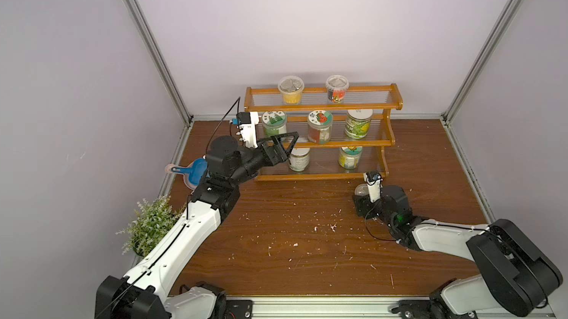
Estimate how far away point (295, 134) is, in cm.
69.2
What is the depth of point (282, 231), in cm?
90.4
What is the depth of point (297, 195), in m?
0.99
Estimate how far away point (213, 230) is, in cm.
55.7
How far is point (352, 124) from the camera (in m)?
0.92
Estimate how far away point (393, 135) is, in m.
0.94
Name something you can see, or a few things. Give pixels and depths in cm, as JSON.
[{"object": "red seed cup", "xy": [336, 85], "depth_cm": 84.1}, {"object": "strawberry lid seed jar", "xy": [320, 121], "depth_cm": 88.8}, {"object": "yellow seed cup", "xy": [291, 87], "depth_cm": 83.7}, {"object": "teal-lid jar", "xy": [349, 157], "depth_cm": 99.4}, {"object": "small green potted plant", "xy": [150, 215], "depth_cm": 75.7}]
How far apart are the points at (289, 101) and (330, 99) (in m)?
0.13
